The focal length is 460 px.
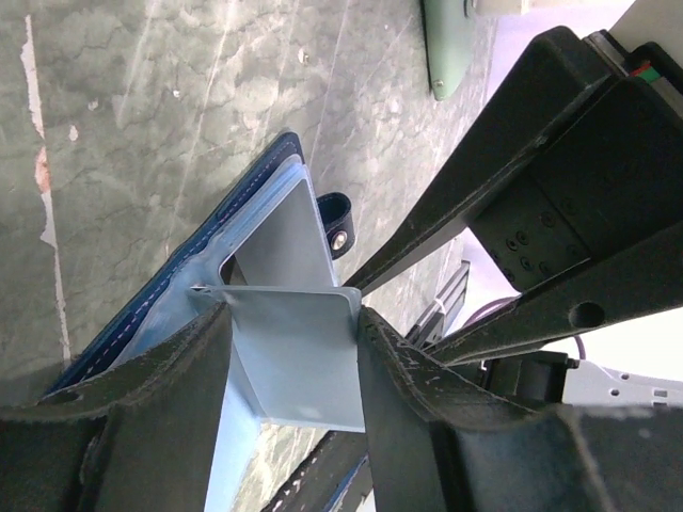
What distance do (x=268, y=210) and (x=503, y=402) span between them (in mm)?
127

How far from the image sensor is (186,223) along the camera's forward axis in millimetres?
148

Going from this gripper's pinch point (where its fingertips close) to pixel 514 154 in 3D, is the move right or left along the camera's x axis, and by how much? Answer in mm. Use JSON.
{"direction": "right", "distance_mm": 68}

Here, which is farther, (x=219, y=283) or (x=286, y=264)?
(x=286, y=264)

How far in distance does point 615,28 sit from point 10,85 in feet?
0.522

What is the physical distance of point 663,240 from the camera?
4.92 inches

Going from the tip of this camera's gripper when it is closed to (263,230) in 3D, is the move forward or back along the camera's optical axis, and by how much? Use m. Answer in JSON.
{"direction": "forward", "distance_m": 0.033}

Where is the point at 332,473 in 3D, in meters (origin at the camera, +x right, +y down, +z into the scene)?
(-0.007, 0.155, 0.328)

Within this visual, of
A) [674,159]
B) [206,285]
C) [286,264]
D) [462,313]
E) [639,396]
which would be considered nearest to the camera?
[674,159]

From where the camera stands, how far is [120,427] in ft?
0.198

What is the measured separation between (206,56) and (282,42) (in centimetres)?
4.5

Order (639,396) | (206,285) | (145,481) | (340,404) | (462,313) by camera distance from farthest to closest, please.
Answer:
(462,313), (639,396), (340,404), (206,285), (145,481)

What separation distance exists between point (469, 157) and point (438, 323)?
40.6 cm

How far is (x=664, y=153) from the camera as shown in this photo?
0.128 meters

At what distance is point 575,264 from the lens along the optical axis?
0.165 meters

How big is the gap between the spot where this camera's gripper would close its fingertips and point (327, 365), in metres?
0.024

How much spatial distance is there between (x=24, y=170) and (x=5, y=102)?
1.4 cm

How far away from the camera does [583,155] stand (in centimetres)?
14.5

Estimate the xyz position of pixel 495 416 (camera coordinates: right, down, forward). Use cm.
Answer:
(2.1, 2.2, 6.5)

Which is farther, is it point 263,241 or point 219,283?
point 263,241

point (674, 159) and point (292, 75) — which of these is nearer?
point (674, 159)

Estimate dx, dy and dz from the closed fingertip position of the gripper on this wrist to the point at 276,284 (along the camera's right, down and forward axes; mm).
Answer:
(-12, -6, 45)

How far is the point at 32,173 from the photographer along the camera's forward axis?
0.100 meters

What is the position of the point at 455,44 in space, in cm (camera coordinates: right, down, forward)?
(8.4, -15.7, 34.7)

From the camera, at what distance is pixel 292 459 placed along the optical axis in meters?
0.262

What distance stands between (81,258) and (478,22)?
48.5 cm

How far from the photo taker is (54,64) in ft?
0.328
